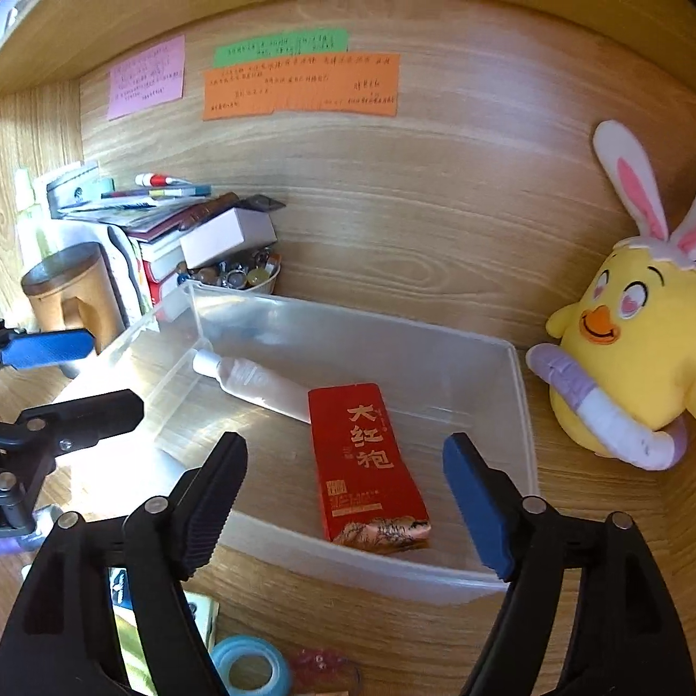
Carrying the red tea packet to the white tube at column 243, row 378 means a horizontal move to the left in the frame.
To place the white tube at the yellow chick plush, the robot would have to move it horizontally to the right in the image.
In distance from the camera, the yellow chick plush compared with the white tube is closer.
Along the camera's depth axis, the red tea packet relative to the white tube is closer.
